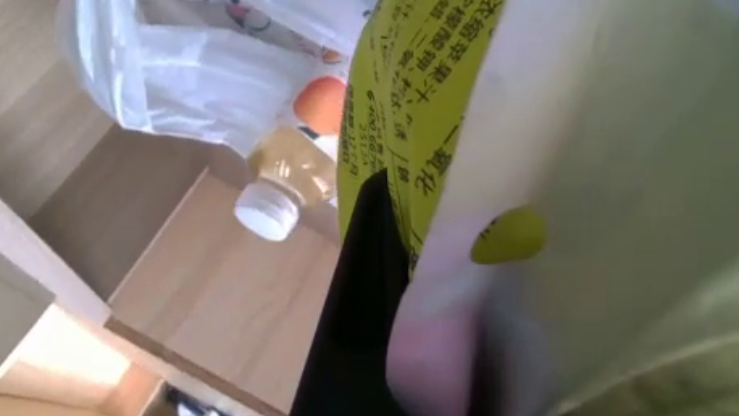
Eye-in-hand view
1. If a crop mistakenly cut the bag located at column 210, row 18 out of the photo, which half was kept, left or right?
Right.
2. Which way should the gripper drift, right or left, to bump into the bag located at column 210, row 18?
Left.
